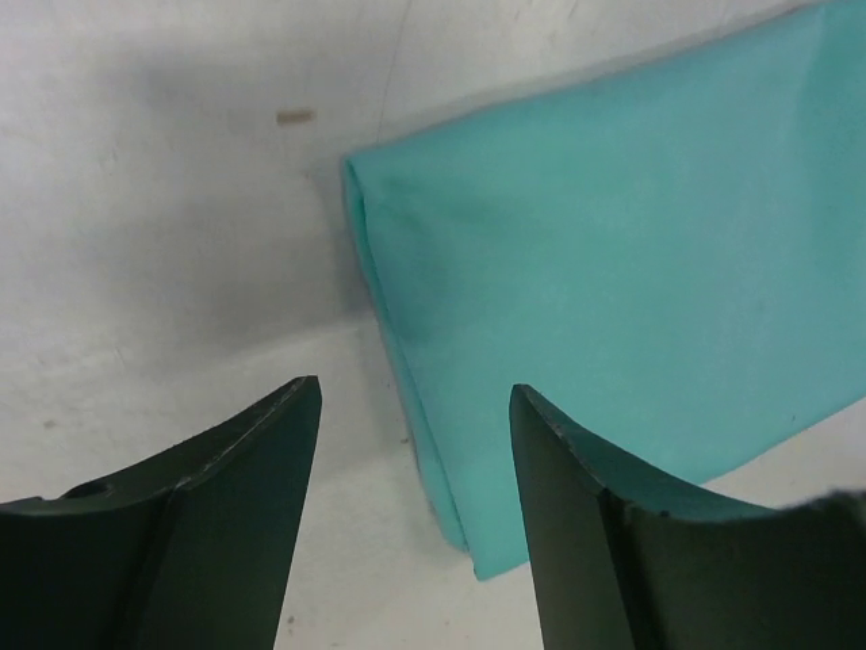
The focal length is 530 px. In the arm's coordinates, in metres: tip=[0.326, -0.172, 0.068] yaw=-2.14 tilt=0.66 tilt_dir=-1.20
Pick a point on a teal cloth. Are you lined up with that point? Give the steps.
Teal cloth: at (636, 244)
Where the gripper would land, going straight down: (354, 325)
Gap right in the image: about 0.112 m
Gap up in the image: about 0.025 m
Image right, in the arm's axes = (cos(yaw), sin(yaw)) = (cos(-2.14), sin(-2.14)) = (-0.539, -0.842)
Image up, in the arm's axes = (-sin(yaw), cos(yaw)) = (0.842, -0.539)
Move = gap right * image right + gap up * image up = 0.112 * (-0.539, -0.842) + 0.025 * (0.842, -0.539) = (-0.039, -0.108) m
New position = tip + move = (0.326, -0.172) + (-0.039, -0.108) = (0.287, -0.280) m
Length of the move = sqrt((-0.039)^2 + (-0.108)^2) = 0.115 m
Lined up (within 0.02 m)? 0.115 >= 0.02, so no
